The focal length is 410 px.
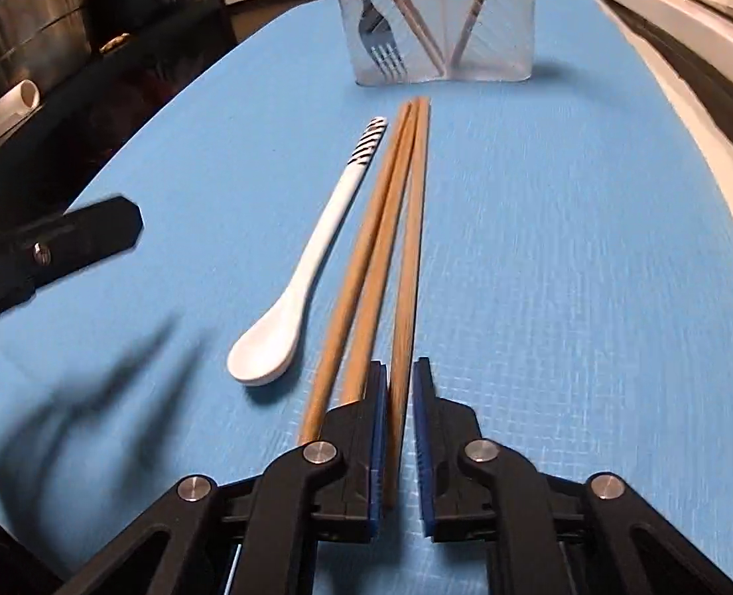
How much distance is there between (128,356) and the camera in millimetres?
159

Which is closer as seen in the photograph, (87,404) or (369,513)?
(369,513)

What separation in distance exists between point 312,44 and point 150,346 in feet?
1.263

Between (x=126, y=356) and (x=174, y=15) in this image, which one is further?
(x=174, y=15)

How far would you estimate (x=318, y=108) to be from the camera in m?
0.271

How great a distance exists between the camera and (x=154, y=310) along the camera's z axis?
0.174m

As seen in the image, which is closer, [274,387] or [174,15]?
[274,387]

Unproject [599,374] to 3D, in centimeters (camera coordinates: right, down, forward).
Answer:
(7.6, 2.7, 11.7)

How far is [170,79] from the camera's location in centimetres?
85.6

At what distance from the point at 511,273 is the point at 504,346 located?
33 millimetres

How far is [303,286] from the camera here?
156mm

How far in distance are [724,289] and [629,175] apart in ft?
0.265

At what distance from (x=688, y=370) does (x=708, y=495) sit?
4.6 cm

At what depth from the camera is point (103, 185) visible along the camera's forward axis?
0.905 feet

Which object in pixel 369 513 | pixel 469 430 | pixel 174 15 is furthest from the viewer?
pixel 174 15

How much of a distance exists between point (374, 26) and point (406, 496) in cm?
29.1

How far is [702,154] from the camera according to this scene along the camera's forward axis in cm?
17.6

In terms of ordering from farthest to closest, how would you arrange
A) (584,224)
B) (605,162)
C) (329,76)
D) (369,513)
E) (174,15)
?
(174,15) → (329,76) → (605,162) → (584,224) → (369,513)

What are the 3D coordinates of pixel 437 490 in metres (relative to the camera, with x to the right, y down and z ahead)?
(0.012, 0.035, 0.067)

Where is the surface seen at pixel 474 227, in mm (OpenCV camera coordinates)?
(46, -30, 169)

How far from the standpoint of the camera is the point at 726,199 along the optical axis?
151 millimetres

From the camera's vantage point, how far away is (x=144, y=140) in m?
0.312

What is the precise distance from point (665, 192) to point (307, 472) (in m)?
0.205
